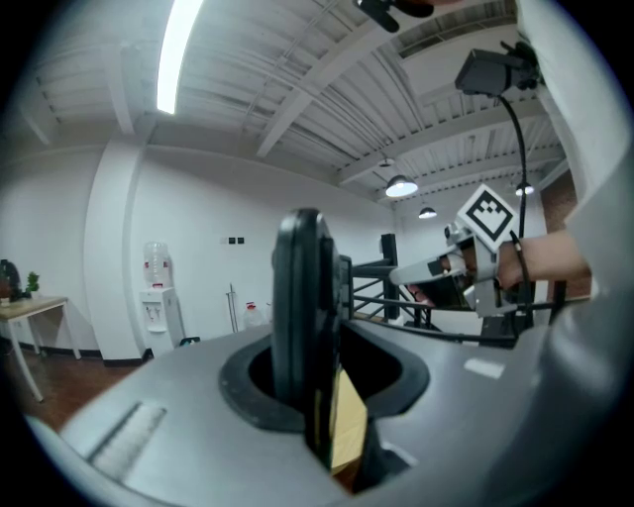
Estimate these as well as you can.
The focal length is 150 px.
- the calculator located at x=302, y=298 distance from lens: 6 cm.
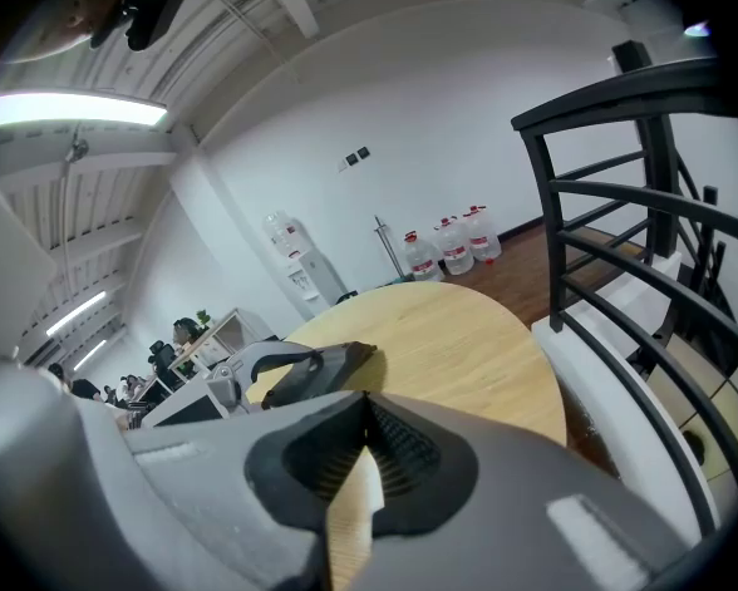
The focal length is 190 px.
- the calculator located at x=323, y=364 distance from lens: 22 cm.
